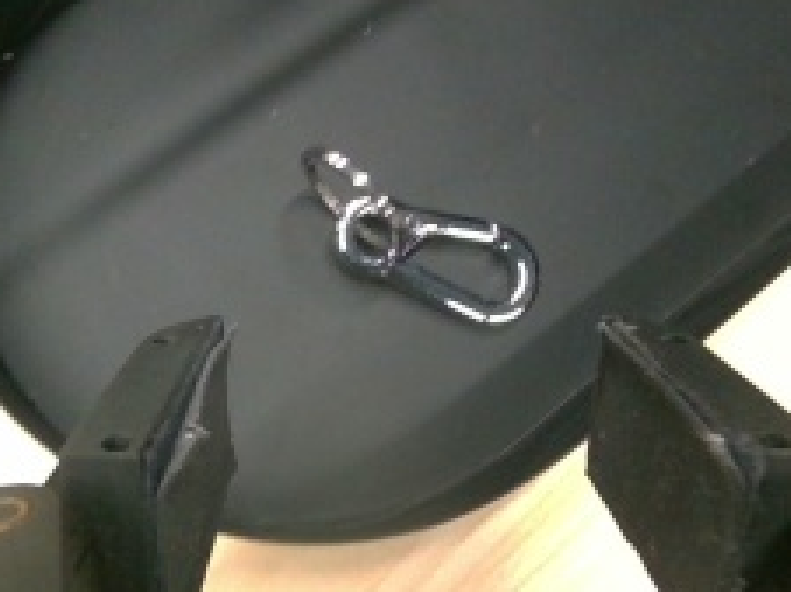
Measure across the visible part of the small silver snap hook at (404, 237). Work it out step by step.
True span: about 5.4 cm
Edges: (324, 201), (534, 297)
Apparent span = sqrt((534 - 324)^2 + (297 - 201)^2) = 231 px
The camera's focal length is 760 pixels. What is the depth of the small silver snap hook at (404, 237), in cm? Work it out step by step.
Depth = focal length * true span / apparent span = 760 * 5.4 / 231 = 17.8 cm
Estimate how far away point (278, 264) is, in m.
0.17
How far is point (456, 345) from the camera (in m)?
0.17
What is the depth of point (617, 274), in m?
0.18
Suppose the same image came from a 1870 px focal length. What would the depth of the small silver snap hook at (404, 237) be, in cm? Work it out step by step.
Depth = focal length * true span / apparent span = 1870 * 5.4 / 231 = 43.7 cm
